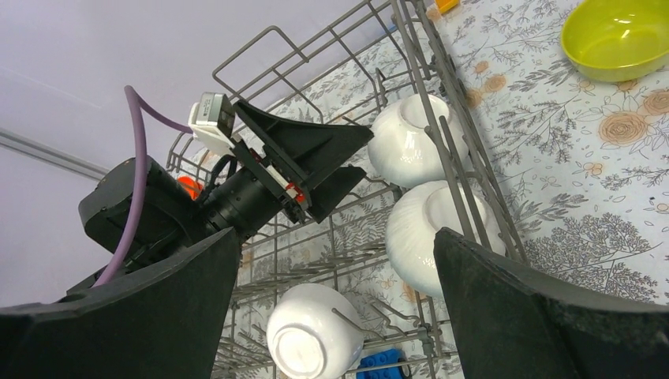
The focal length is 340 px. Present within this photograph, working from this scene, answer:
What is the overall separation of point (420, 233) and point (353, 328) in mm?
131

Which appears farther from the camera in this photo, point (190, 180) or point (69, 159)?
point (69, 159)

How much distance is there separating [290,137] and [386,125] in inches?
4.86

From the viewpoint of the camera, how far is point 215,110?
32.9 centimetres

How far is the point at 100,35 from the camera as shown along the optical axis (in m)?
0.594

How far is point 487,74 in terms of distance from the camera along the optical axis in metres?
0.478

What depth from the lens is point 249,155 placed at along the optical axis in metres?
0.307

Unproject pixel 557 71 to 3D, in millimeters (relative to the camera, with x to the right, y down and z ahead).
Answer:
(274, -152, 421)

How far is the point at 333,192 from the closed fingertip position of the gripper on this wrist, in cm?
23.3

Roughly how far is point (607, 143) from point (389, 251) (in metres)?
0.264

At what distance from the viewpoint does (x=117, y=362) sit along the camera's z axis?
2.69 inches

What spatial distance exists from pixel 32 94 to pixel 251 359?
68.6cm

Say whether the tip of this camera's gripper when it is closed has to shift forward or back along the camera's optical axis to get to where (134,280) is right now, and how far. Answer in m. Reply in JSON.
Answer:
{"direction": "back", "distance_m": 0.061}

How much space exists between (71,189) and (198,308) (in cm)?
97.5

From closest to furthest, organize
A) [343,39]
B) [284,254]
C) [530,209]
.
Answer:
[530,209] < [284,254] < [343,39]

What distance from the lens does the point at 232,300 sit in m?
0.603

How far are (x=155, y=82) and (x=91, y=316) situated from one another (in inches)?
29.64

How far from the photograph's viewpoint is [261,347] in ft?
1.725

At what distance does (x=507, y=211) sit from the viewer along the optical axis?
387 millimetres

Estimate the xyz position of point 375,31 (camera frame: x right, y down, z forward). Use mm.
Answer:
(71, -306, 643)

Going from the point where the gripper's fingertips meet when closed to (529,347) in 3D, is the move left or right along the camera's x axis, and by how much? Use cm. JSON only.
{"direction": "right", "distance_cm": 4.3}

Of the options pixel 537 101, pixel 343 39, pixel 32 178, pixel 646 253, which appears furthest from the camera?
pixel 32 178

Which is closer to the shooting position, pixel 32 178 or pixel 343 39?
pixel 343 39

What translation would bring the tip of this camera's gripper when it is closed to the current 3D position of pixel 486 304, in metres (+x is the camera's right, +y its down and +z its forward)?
(0.043, 0.013, -0.052)

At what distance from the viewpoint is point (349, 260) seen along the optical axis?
0.493 metres

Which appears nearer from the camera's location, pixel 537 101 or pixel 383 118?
pixel 383 118

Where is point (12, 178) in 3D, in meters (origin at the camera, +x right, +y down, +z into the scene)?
(-0.735, -0.033, 0.762)
